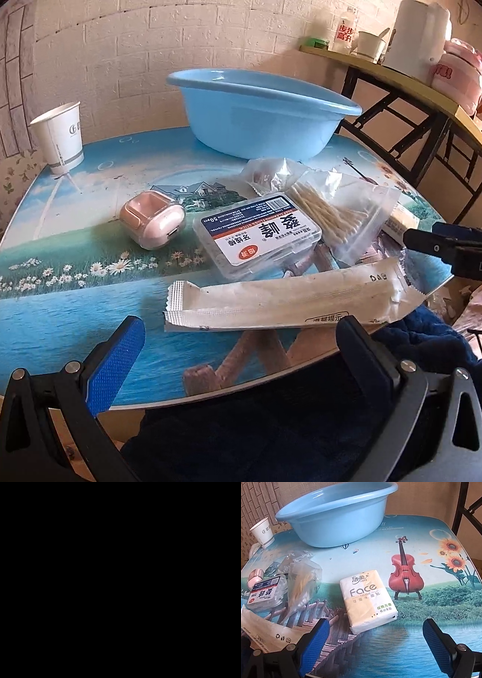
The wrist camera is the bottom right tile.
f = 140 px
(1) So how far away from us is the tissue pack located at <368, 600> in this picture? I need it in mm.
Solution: It's roughly 132 millimetres from the lens.
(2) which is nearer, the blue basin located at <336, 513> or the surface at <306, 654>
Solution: The surface at <306, 654> is closer to the camera.
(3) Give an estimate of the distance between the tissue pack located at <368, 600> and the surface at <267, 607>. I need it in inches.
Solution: Around 6.0 inches.
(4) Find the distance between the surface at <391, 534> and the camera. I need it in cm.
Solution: Depth: 25.0 centimetres.
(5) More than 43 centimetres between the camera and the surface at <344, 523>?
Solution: no
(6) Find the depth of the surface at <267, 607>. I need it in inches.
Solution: Estimated at 6.3 inches.
